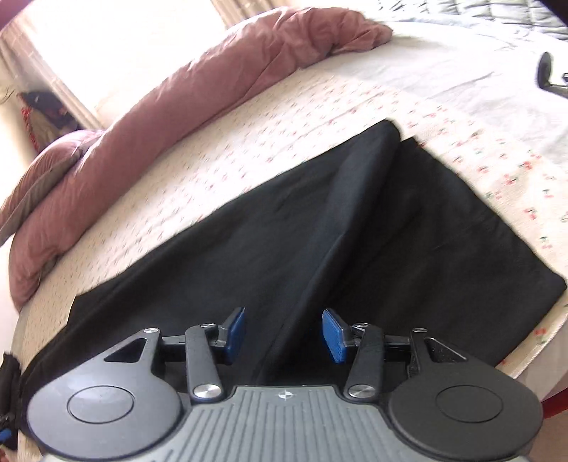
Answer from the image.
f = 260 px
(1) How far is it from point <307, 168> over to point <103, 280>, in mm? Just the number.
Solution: 404
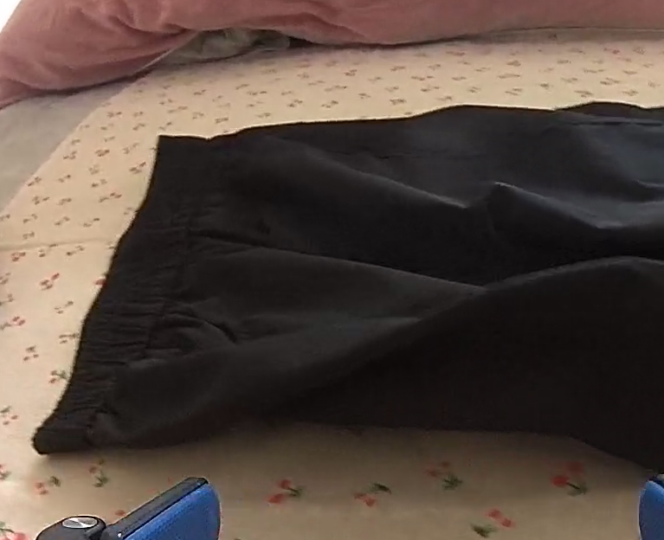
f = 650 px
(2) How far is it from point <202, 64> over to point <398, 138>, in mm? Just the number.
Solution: 376
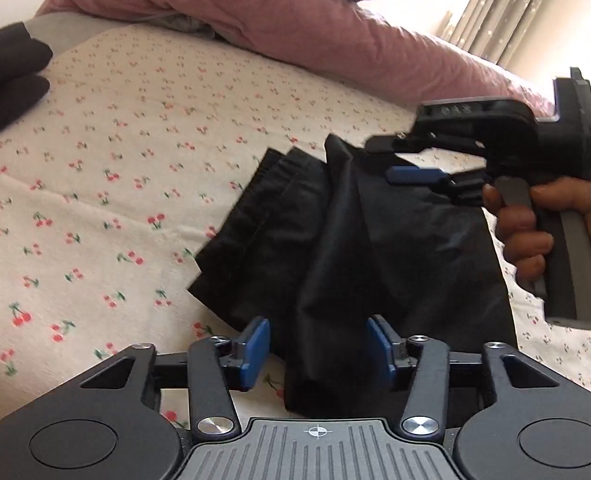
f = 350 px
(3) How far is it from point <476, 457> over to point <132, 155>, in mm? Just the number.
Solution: 291
